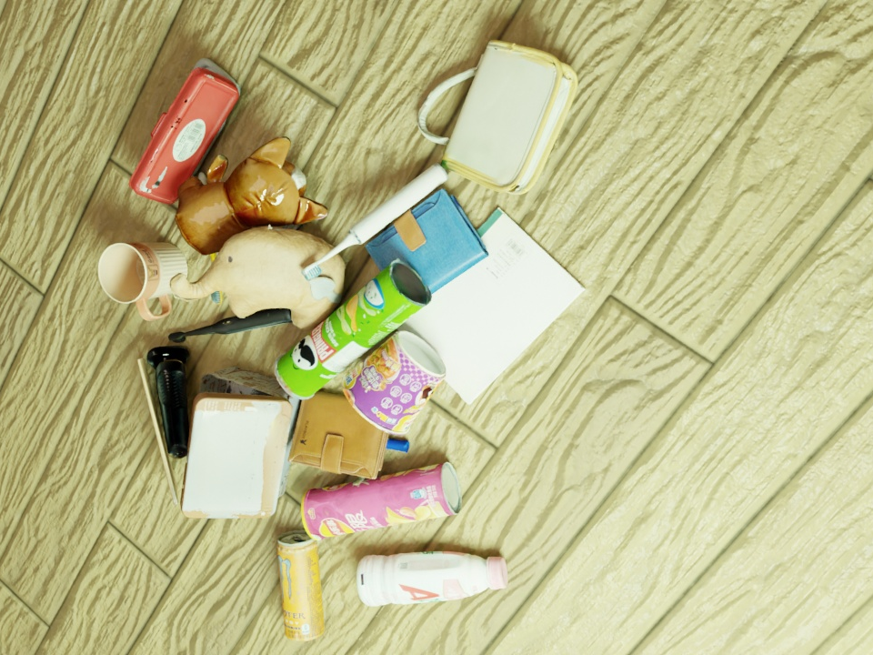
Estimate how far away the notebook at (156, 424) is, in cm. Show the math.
Edges: (140, 359), (178, 507)
Real size across the line of sight ≈ 22.3 cm
Size in the image = √((178 - 140)² + (507 - 359)²) = 153 px
Focal length ≈ 830 px
Depth = focal length · real size / size in the image = 830 · 22.3 / 153 = 121.0 cm
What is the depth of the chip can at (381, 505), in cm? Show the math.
Edges: (302, 517), (459, 487)
Real size across the line of sight ≈ 21.5 cm
Size in the image = √((459 - 302)² + (517 - 487)²) = 160 px
Depth = focal length · real size / size in the image = 830 · 21.5 / 160 = 111.5 cm
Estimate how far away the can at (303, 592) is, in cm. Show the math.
Edges: (295, 530), (305, 641)
Real size across the line of sight ≈ 15.9 cm
Size in the image = √((305 - 295)² + (641 - 530)²) = 111 px
Depth = focal length · real size / size in the image = 830 · 15.9 / 111 = 118.9 cm
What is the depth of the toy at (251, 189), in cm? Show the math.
Edges: (175, 221), (306, 179)
Real size across the line of sight ≈ 18.4 cm
Size in the image = √((306 - 175)² + (221 - 179)²) = 138 px
Depth = focal length · real size / size in the image = 830 · 18.4 / 138 = 110.7 cm
